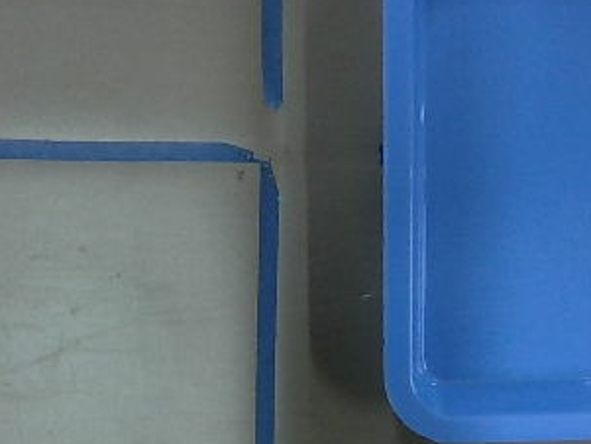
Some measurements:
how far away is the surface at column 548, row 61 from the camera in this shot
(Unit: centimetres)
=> Looks like 46.7 centimetres.
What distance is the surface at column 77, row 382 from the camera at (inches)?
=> Its depth is about 18.9 inches.
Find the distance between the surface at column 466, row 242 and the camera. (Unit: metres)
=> It's roughly 0.478 metres from the lens.
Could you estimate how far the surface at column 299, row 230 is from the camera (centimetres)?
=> The camera is 47.5 centimetres from the surface at column 299, row 230.
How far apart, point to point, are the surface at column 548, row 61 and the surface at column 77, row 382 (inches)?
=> roughly 11.7 inches
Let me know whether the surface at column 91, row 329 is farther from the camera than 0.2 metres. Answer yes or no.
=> yes
